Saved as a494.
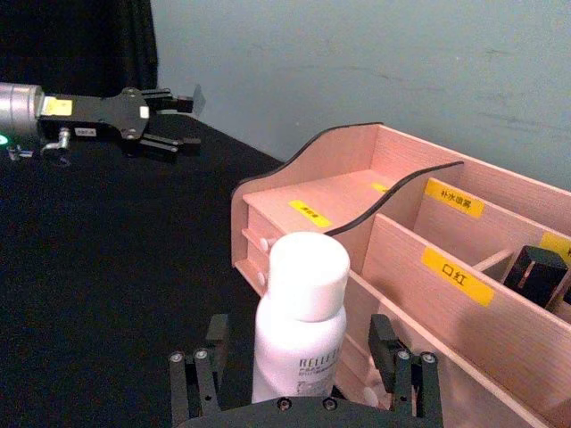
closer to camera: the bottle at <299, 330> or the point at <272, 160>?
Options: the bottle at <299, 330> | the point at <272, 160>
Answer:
the bottle at <299, 330>
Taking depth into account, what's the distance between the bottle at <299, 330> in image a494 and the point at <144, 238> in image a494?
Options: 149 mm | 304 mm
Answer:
304 mm
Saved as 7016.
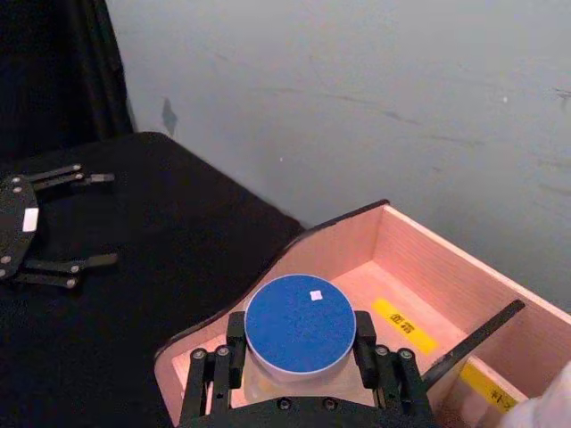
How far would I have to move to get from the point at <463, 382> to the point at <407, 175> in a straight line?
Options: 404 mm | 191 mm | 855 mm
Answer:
191 mm
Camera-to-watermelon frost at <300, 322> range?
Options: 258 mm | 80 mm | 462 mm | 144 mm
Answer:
144 mm
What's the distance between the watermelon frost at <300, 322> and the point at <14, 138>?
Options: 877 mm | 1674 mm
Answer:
877 mm
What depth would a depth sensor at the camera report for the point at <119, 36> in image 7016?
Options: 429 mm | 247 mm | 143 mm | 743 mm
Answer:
743 mm
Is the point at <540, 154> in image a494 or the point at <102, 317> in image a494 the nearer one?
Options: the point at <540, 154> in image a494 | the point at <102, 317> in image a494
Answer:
the point at <102, 317> in image a494
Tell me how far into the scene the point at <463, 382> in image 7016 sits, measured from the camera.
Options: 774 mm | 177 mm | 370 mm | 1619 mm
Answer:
177 mm
